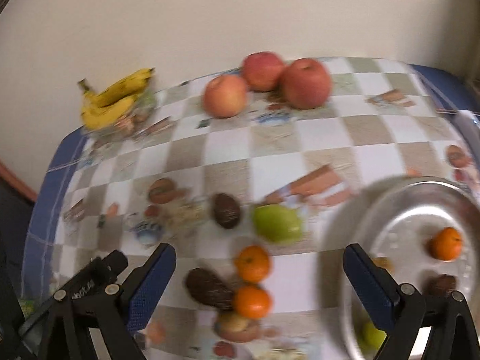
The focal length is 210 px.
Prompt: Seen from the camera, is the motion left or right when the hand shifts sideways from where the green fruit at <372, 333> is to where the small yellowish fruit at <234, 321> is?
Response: Left

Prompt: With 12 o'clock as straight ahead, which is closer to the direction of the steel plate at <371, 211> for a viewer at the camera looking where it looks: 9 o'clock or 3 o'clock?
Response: 3 o'clock

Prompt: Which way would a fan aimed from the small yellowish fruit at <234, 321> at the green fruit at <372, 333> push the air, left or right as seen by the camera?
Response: Right

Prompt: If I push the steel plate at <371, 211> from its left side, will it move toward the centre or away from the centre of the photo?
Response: Away from the centre

